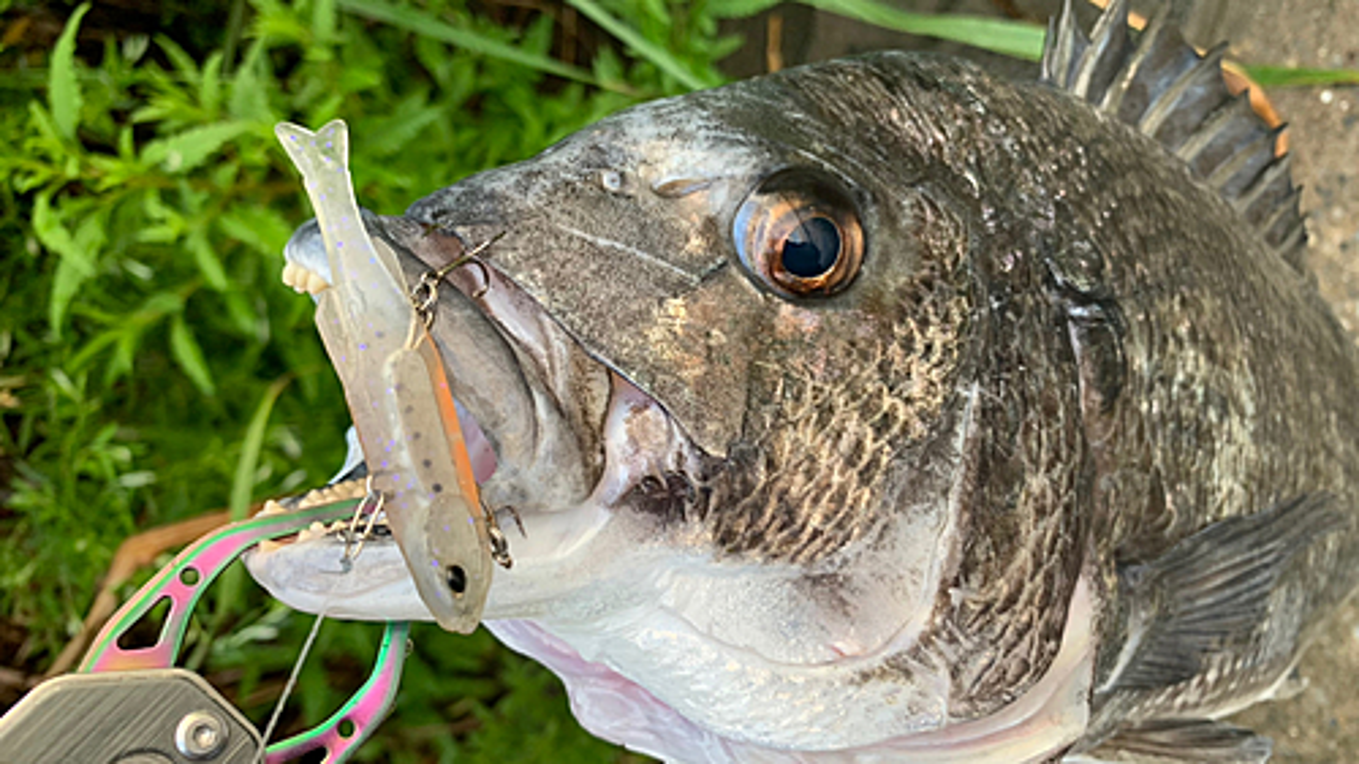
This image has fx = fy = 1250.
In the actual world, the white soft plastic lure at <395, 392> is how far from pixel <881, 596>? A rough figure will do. about 9 cm
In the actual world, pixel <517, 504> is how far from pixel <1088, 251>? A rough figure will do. about 13 cm
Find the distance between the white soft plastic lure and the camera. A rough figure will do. about 16 cm
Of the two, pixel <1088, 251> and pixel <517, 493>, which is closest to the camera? pixel <517, 493>
